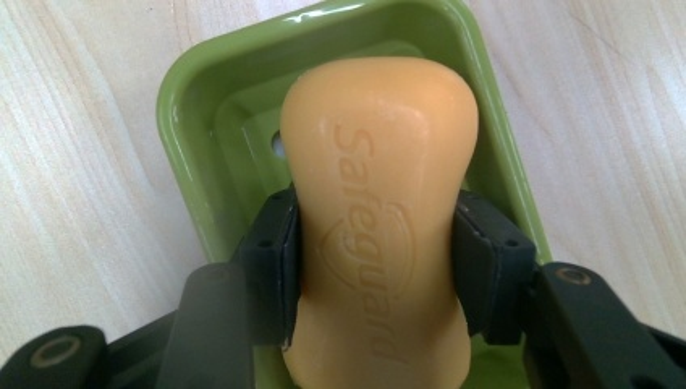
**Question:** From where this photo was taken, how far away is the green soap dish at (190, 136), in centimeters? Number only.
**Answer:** 9.6

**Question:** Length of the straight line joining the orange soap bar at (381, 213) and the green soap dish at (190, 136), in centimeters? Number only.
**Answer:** 5.9

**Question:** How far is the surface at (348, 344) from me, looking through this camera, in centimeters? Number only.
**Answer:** 7.7

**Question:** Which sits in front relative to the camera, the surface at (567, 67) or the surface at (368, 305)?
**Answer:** surface at (368, 305)

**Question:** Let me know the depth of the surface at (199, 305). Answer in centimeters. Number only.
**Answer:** 6.1

